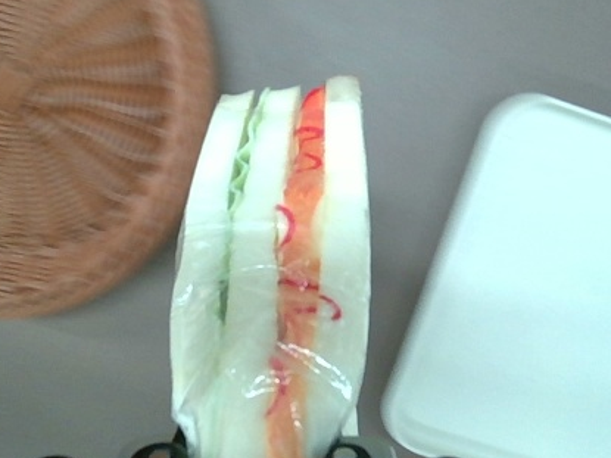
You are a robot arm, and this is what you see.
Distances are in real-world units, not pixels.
direct distance the spot at [74, 444]–the spot at [155, 68]:
28.6 cm.
direct distance the spot at [131, 47]–the spot at [376, 67]:
16.2 cm.
direct distance the spot at [121, 134]–the spot at [471, 332]:
27.9 cm.
more distant of the spot at [131, 47] / the spot at [74, 444]:
The spot at [74, 444].
the spot at [376, 67] depth from viewpoint:
38.3 cm.
proximity winner the spot at [130, 446] vs the spot at [155, 68]:
The spot at [155, 68].
